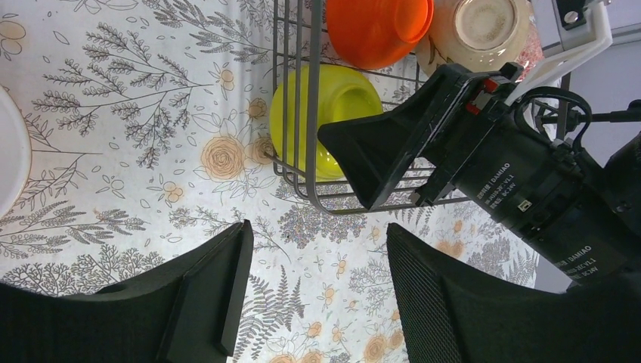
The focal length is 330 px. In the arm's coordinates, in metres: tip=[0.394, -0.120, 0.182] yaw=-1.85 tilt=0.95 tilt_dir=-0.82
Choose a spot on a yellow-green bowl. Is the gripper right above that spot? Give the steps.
Yellow-green bowl: at (348, 94)
Where the gripper would land: (207, 190)
Gap right in the image ~ 0.092 m
Gap up in the image ~ 0.081 m
Image right, in the arm's axes = (cos(yaw), sin(yaw)) = (cos(-1.85), sin(-1.85)) = (-0.276, -0.961)
Image up, in the arm's axes = (-sin(yaw), cos(yaw)) = (0.961, -0.276)
Move = gap right * image right + gap up * image up = 0.092 * (-0.276, -0.961) + 0.081 * (0.961, -0.276) = (0.052, -0.111) m
Target = tip + move = (0.394, -0.120) + (0.052, -0.111) = (0.446, -0.231) m
Length of the move = sqrt(0.052**2 + (-0.111)**2) = 0.123 m
Lined up (within 0.02 m)? 0.123 >= 0.02, so no
